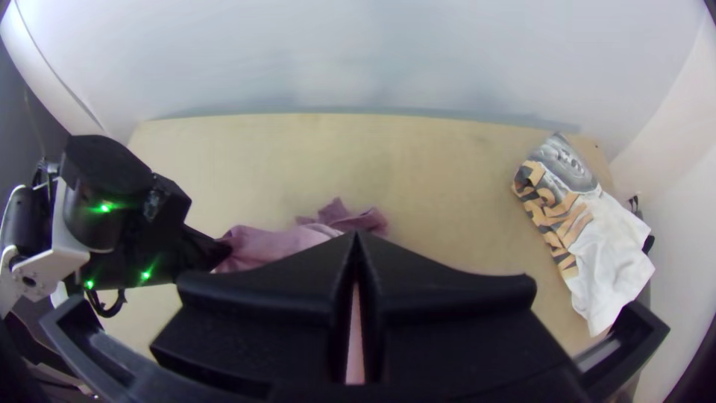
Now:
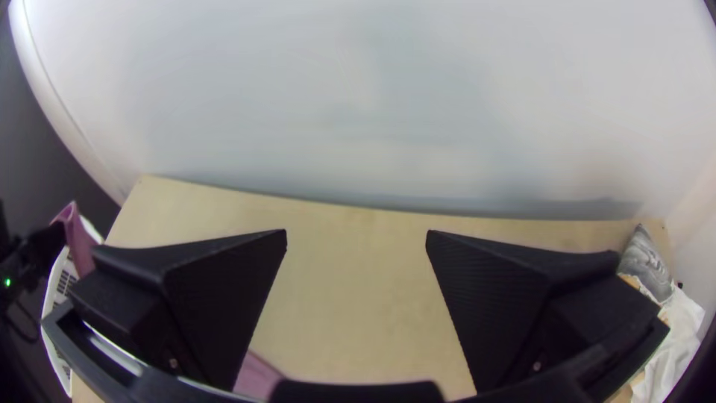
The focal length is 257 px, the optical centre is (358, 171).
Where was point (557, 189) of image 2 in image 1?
[471, 100]
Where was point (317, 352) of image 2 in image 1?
[276, 215]
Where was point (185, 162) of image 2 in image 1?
[179, 103]
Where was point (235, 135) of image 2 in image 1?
[219, 73]
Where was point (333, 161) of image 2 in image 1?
[288, 83]
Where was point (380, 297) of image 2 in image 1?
[320, 171]
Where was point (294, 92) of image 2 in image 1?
[258, 36]
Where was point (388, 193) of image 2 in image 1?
[331, 105]
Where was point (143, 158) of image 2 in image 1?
[142, 109]
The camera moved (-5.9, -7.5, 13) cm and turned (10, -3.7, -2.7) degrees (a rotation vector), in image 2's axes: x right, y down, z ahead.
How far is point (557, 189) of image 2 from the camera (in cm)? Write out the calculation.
Match in image 1: (471, 100)
Lens distortion: too large to triangulate
Depth ≈ 30.3 cm
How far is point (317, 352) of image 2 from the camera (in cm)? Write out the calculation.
Match in image 1: (276, 215)
Lens distortion: too large to triangulate
Depth ≈ 22.8 cm
